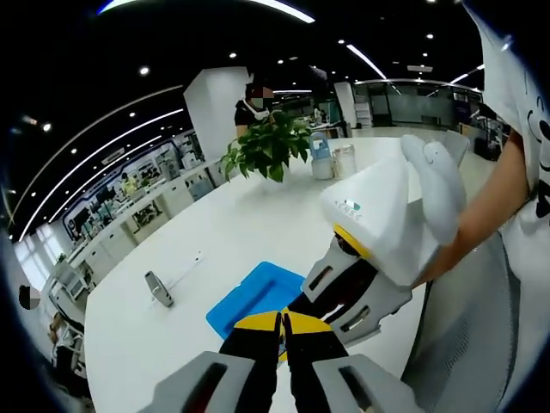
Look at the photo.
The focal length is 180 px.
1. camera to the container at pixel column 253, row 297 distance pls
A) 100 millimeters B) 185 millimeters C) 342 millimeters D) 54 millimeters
C) 342 millimeters
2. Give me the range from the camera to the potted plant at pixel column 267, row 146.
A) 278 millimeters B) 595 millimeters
B) 595 millimeters
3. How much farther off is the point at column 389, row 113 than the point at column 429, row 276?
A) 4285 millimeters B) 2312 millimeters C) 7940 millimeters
A) 4285 millimeters
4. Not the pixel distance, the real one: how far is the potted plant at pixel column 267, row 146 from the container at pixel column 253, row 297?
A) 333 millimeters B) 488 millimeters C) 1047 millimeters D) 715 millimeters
B) 488 millimeters
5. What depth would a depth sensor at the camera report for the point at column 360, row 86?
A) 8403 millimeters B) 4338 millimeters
B) 4338 millimeters
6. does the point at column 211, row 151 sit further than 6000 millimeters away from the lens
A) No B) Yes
A) No
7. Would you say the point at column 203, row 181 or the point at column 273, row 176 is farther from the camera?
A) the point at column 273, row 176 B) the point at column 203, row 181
B) the point at column 203, row 181
